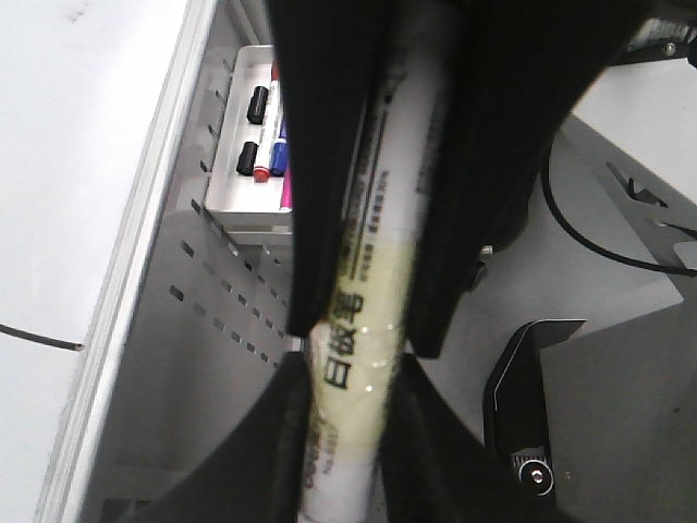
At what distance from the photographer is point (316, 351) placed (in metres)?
0.099

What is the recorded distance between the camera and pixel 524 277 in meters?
1.155

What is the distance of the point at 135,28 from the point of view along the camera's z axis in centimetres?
34.6

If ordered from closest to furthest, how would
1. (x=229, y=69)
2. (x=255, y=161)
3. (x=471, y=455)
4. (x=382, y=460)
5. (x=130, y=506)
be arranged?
(x=471, y=455) < (x=382, y=460) < (x=130, y=506) < (x=255, y=161) < (x=229, y=69)

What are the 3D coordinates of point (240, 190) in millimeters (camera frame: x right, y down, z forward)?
(-102, -47, 503)

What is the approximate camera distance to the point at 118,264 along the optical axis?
290 mm

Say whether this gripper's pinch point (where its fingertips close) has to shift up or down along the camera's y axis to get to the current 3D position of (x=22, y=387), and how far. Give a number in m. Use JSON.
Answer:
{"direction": "down", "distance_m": 0.035}

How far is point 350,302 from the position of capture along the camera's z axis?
3.65 inches

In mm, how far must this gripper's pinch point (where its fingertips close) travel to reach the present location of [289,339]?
610

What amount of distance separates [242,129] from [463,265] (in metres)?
0.467

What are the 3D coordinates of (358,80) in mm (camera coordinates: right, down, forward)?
(1, -24, 82)

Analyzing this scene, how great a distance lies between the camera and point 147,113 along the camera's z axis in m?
0.332

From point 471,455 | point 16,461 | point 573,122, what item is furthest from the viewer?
point 573,122

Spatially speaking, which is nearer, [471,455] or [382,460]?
[471,455]

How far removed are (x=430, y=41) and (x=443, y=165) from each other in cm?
2.0

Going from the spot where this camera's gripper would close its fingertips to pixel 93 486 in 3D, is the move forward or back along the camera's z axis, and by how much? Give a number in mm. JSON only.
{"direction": "forward", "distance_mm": 137}

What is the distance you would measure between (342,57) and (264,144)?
44.5 centimetres

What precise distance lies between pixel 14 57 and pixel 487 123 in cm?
30.7

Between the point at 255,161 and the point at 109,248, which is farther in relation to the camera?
the point at 255,161

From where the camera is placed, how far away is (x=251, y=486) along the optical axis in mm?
66

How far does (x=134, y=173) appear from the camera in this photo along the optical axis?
0.315m

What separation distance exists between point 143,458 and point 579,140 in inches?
15.99

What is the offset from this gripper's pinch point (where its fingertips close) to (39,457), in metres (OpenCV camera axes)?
(-0.140, 0.065, 0.129)

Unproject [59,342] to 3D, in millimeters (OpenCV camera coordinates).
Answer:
(-141, 50, 264)

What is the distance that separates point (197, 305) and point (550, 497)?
2.082 ft

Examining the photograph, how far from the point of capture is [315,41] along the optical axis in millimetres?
81

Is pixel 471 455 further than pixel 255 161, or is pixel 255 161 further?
pixel 255 161
